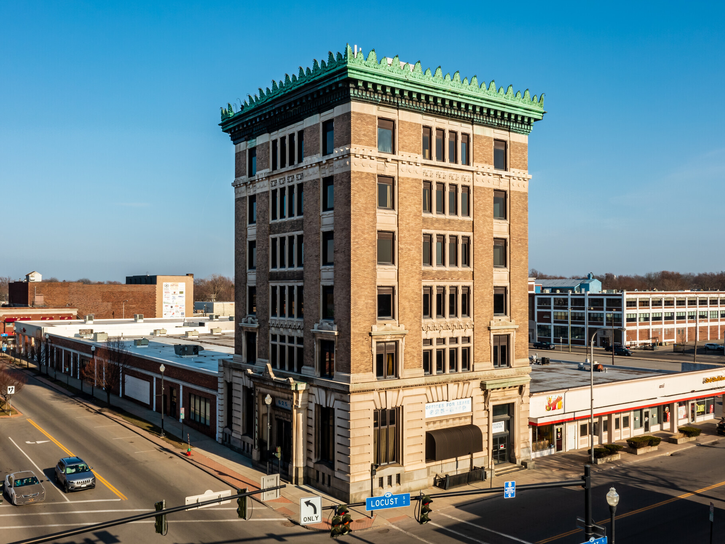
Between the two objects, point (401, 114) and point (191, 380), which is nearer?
point (401, 114)

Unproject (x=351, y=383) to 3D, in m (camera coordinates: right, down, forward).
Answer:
(-0.63, 6.36, 33.30)

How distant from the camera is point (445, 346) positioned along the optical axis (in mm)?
37409

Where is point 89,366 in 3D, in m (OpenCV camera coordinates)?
(-31.55, 10.91, 68.03)

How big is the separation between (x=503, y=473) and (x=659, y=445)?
58.4 feet

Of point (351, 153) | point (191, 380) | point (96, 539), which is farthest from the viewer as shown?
point (191, 380)

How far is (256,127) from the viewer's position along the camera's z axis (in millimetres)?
43086

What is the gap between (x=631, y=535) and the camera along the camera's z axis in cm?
2893

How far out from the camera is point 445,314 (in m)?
37.8

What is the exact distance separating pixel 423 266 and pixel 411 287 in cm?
169

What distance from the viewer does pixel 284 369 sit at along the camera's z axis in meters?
39.7

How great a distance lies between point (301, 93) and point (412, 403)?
2061cm

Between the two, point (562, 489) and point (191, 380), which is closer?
point (562, 489)

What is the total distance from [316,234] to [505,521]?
1973 centimetres

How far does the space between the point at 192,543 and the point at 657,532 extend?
2308cm

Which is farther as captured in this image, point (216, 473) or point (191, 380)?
point (191, 380)

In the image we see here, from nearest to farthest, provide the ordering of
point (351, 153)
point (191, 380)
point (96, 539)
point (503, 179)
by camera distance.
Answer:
1. point (96, 539)
2. point (351, 153)
3. point (503, 179)
4. point (191, 380)

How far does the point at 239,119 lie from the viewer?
4427cm

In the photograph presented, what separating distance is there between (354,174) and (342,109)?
4.04 meters

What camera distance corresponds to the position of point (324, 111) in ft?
119

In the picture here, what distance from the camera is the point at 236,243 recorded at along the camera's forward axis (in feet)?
149

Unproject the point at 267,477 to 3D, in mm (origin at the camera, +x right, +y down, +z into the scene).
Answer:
(-3317, 7177, 20378)

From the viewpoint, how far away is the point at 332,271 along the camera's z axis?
35.7 meters
